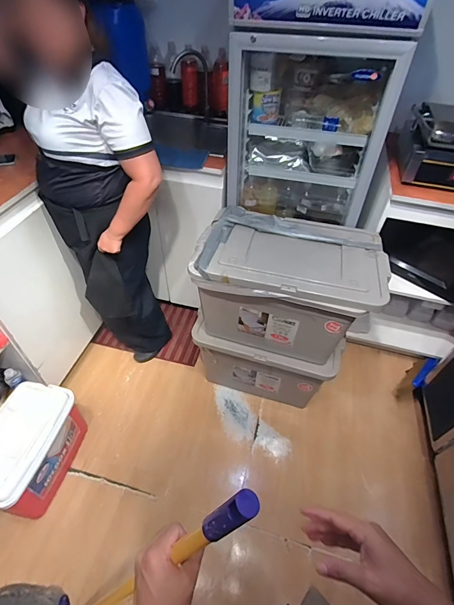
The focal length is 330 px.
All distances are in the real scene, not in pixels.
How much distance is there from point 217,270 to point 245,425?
808 mm

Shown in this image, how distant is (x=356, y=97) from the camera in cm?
117.6

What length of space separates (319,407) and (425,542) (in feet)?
2.142

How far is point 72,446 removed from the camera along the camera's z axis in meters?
1.313

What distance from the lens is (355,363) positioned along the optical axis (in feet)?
5.789

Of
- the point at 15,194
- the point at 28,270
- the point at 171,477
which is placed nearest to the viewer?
the point at 15,194

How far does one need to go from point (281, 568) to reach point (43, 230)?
1499 millimetres

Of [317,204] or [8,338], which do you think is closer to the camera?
[8,338]

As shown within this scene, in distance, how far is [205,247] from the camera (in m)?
1.162

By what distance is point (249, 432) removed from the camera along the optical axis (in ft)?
4.898

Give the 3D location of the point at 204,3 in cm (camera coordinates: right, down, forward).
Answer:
(-9.2, -124.1, 136.6)

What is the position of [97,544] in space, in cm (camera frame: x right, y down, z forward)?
(-47.3, 88.2, 120.3)

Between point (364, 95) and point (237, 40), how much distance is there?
1.566 ft

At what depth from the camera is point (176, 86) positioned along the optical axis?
5.292ft

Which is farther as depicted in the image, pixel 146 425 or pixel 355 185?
pixel 146 425

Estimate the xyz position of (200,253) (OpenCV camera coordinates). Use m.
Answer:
(-0.092, -0.172, 1.153)

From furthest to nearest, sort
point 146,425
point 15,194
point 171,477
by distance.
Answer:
point 146,425, point 171,477, point 15,194

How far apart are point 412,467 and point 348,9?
171.2 centimetres

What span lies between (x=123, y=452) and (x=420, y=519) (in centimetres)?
129.9

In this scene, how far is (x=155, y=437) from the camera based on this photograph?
58.12 inches

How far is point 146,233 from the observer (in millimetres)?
1331

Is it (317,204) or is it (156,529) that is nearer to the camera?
(156,529)

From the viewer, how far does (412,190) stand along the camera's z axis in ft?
3.873
